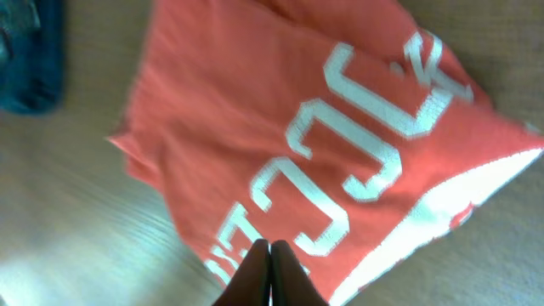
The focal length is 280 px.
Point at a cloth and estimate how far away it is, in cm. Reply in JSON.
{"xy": [308, 144], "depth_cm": 12.9}
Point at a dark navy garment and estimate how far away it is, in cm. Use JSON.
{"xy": [31, 72], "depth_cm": 31.2}
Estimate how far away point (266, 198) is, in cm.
14.3
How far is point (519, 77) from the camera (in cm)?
11.9
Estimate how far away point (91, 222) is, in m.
0.343
